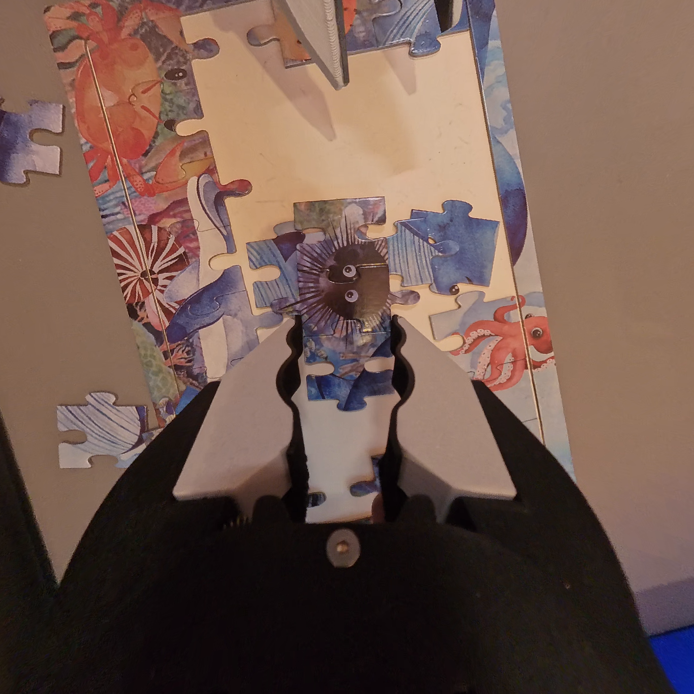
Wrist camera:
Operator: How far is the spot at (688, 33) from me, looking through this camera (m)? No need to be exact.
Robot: About 0.15 m.
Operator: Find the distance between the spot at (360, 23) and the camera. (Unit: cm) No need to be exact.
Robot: Depth: 15 cm.
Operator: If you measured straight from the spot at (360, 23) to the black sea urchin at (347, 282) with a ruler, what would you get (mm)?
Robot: Roughly 127 mm in a straight line.
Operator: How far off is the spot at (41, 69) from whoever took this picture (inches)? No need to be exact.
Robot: Looks like 6 in.
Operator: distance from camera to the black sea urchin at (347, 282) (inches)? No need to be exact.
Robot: Around 6 in.
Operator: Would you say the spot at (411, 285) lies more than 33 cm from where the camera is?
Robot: No
